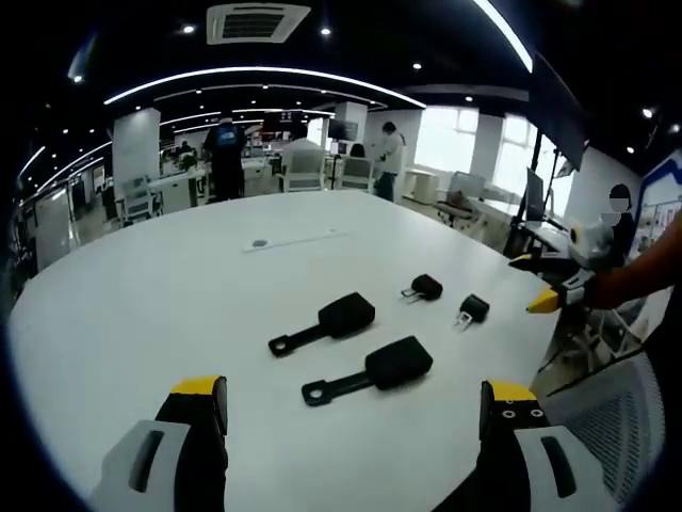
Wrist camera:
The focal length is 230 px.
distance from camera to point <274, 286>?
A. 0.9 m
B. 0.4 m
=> B. 0.4 m
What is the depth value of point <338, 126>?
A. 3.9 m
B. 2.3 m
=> A. 3.9 m
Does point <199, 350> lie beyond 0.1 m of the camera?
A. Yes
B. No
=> A. Yes
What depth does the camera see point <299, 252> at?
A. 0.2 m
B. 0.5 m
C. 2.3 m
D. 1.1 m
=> B. 0.5 m
